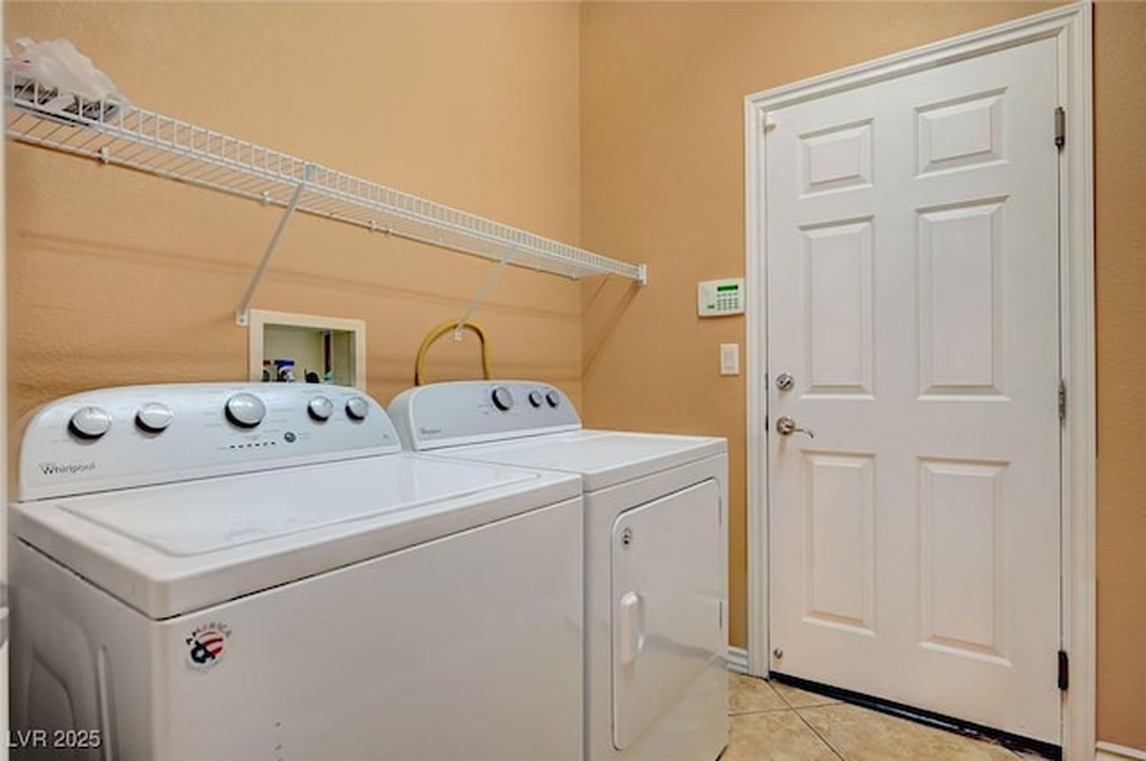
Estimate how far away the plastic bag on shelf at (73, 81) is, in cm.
88.4
